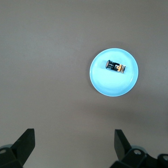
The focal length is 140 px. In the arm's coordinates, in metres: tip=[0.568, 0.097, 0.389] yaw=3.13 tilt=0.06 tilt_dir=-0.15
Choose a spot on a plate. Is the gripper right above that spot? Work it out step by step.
Plate: pixel (109, 86)
Going straight down, the gripper lands at: (85, 92)
Error right in the image ≈ 0.097 m
Error up in the image ≈ 0.026 m
Image right, in the arm's axes = (cos(yaw), sin(yaw)) = (cos(3.13), sin(3.13)) = (-1.000, 0.012)
Image up, in the arm's axes = (-sin(yaw), cos(yaw)) = (-0.012, -1.000)
Move = error right · image right + error up · image up = 0.097 · (-1.000, 0.012) + 0.026 · (-0.012, -1.000) = (-0.097, -0.025) m
New position = tip + move = (0.568, 0.097) + (-0.097, -0.025) = (0.471, 0.072) m
Distance to move = √((-0.097)² + (-0.025)²) = 0.100 m
Lined up (within 0.02 m)? 0.100 ≥ 0.02, so no
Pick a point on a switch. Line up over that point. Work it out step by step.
Switch: pixel (116, 66)
Going straight down, the gripper lands at: (85, 92)
Error right in the image ≈ 0.115 m
Error up in the image ≈ 0.103 m
Image right, in the arm's axes = (cos(yaw), sin(yaw)) = (cos(3.13), sin(3.13)) = (-1.000, 0.012)
Image up, in the arm's axes = (-sin(yaw), cos(yaw)) = (-0.012, -1.000)
Move = error right · image right + error up · image up = 0.115 · (-1.000, 0.012) + 0.103 · (-0.012, -1.000) = (-0.116, -0.102) m
New position = tip + move = (0.568, 0.097) + (-0.116, -0.102) = (0.452, -0.005) m
Distance to move = √((-0.116)² + (-0.102)²) = 0.154 m
Lined up to begin with (within 0.02 m)? 0.154 ≥ 0.02, so no
